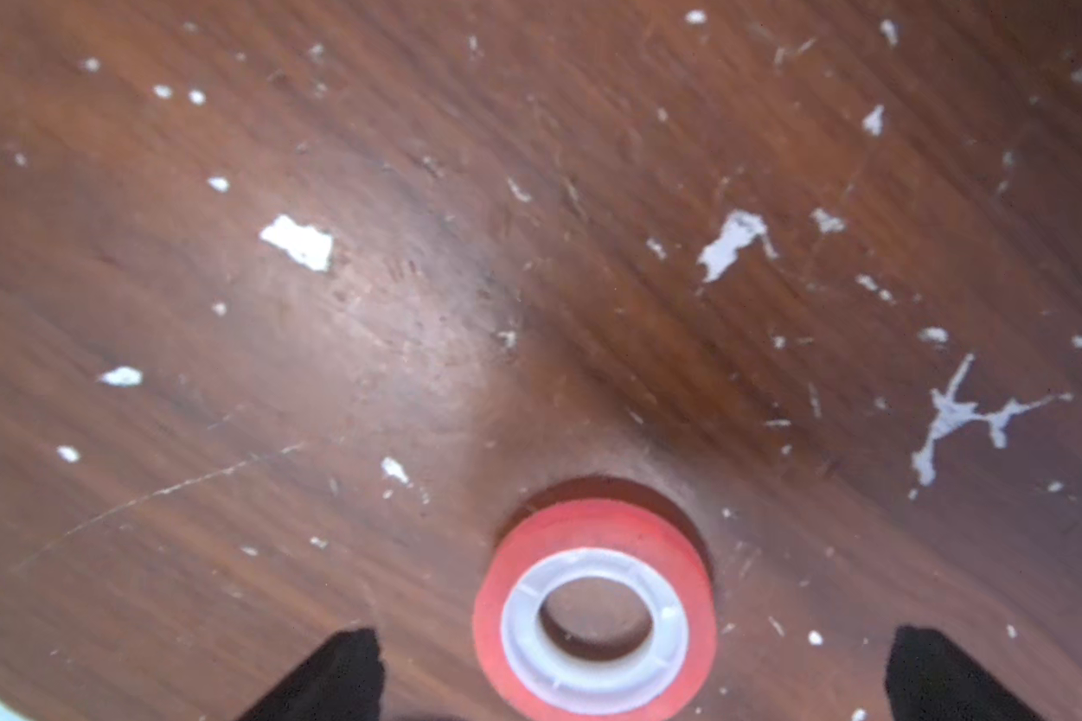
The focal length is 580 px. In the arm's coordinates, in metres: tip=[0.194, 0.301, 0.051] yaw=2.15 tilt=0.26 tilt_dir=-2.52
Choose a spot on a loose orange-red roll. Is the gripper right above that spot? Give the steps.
Loose orange-red roll: pixel (594, 618)
Spot straight below the gripper: (640, 568)
Offset right in the image ~ -0.011 m
Offset up in the image ~ -0.017 m
Image right, in the arm's axes = (cos(yaw), sin(yaw)) = (cos(2.15), sin(2.15)) = (-0.547, 0.837)
Image up, in the arm's axes = (-sin(yaw), cos(yaw)) = (-0.837, -0.547)
Move = offset right * image right + offset up * image up = -0.011 * (-0.547, 0.837) + (-0.017) * (-0.837, -0.547) = (0.020, 0.000) m
Target = tip + move = (0.194, 0.301) + (0.020, 0.000) = (0.214, 0.301) m
Length of the move = sqrt(0.020**2 + 0.000**2) = 0.02000 m
Lined up (within 0.02 m)? 0.02000 >= 0.02, so no
